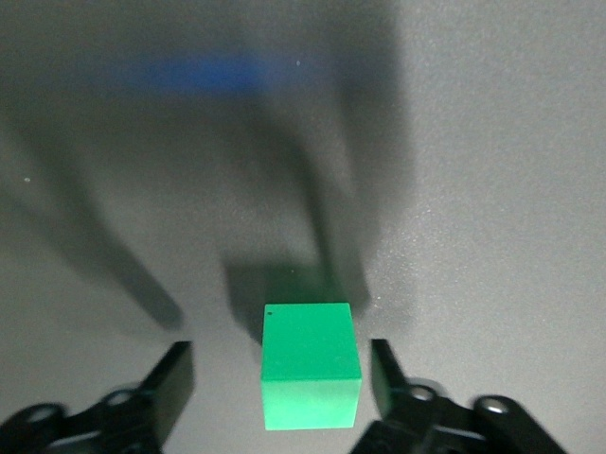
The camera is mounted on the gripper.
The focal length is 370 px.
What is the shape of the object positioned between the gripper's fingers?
A cube-like block.
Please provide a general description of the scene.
A green block rests on a plain grey surface between the two black fingers of a gripper, which enter from the bottom corners. Dark shadows stretch across the upper and left portions of the surface. A blurred patch of blue is visible near the top.
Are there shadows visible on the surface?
Yes, dark shadows are visible on the surface.
What's the camera depth reading for the spot at (112, 274)? Answer in centimeters. Tell me briefly.
About 13.4 centimeters from the camera.
Give me the depth of the spot at (129, 230). Answer in centimeters. Answer in a sentence.
It's roughly 12.3 centimeters from the lens.
From the camera's point of view, is the green cube seen at (311, 365) more than 22 centimeters away? Write 1 for yes and 0 for no.
0
The spot at (129, 230) to the green cube seen at (311, 365), how far? Answer in centimeters. Tell me briefly.
About 7.7 centimeters, straight-line.
